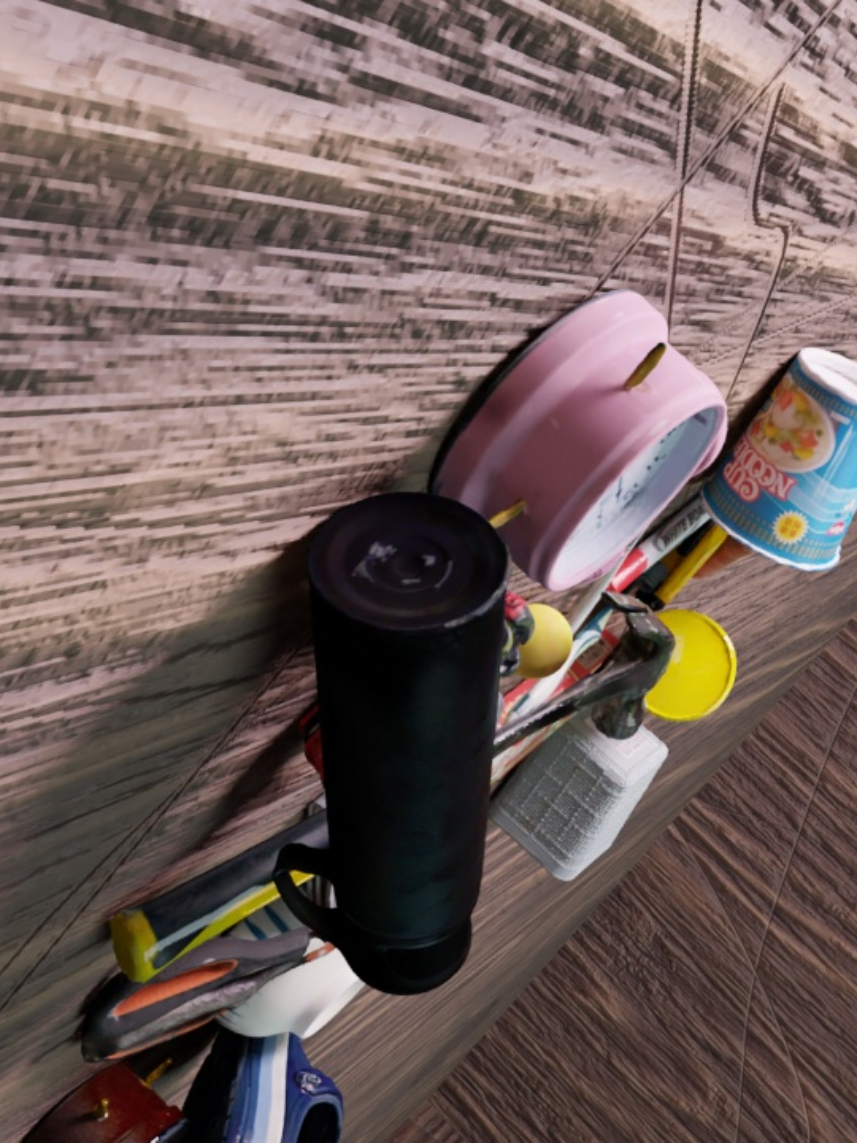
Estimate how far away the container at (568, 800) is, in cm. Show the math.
Opposite edges: (641, 703), (514, 841)
True span across the view ≈ 14.8 cm
Span in pixels = sqrt((641 - 514)^2 + (841 - 703)^2) = 188 px
Focal length ≈ 1460 px
Distance from the camera = focal length * true span / span in pixels = 1460 * 14.8 / 188 = 114.9 cm
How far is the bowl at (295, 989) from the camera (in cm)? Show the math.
Opposite edges: (218, 1020), (363, 983)
True span across the view ≈ 8.7 cm
Span in pixels = sqrt((363 - 218)^2 + (1020 - 983)^2) = 150 px
Distance from the camera = focal length * true span / span in pixels = 1460 * 8.7 / 150 = 84.7 cm
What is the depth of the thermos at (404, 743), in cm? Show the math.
Opposite edges: (417, 493), (373, 988)
True span across the view ≈ 19.5 cm
Span in pixels = sqrt((417 - 373)^2 + (988 - 493)^2) = 497 px
Distance from the camera = focal length * true span / span in pixels = 1460 * 19.5 / 497 = 57.3 cm
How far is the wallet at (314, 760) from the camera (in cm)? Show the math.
Opposite edges: (299, 810), (501, 704)
True span across the view ≈ 12.7 cm
Span in pixels = sqrt((501 - 299)^2 + (810 - 704)^2) = 228 px
Distance from the camera = focal length * true span / span in pixels = 1460 * 12.7 / 228 = 81.3 cm
